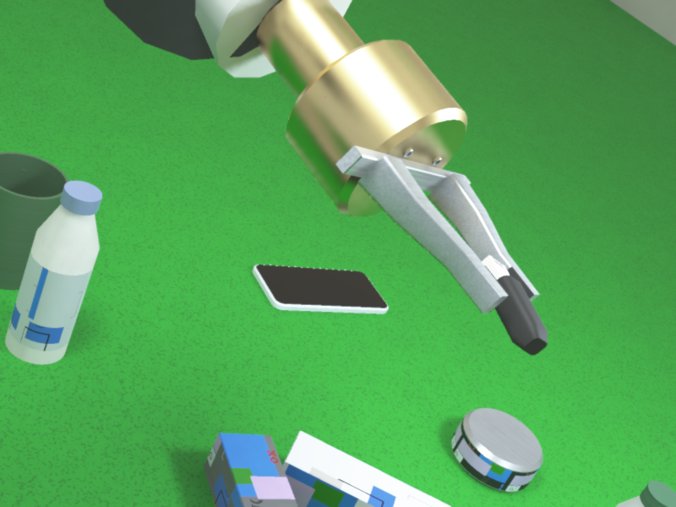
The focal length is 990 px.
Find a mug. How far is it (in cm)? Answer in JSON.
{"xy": [24, 209], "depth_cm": 85.2}
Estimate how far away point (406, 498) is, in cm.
81.2
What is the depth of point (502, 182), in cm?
161.9
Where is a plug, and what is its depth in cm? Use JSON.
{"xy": [518, 312], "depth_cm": 41.2}
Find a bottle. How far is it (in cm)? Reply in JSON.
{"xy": [56, 277], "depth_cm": 78.5}
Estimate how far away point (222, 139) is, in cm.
133.7
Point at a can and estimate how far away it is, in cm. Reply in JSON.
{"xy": [497, 449], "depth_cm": 92.3}
